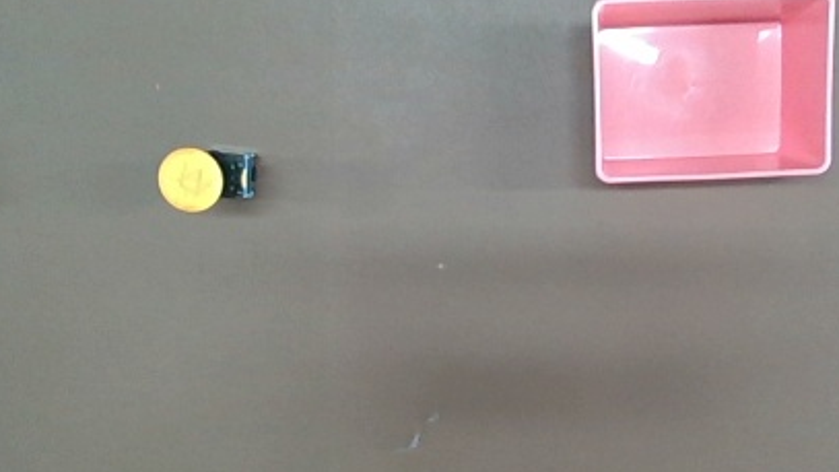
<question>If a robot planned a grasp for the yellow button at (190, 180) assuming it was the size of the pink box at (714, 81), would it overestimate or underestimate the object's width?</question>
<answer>Overestimate.</answer>
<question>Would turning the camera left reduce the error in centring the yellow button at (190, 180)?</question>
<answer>Yes.</answer>
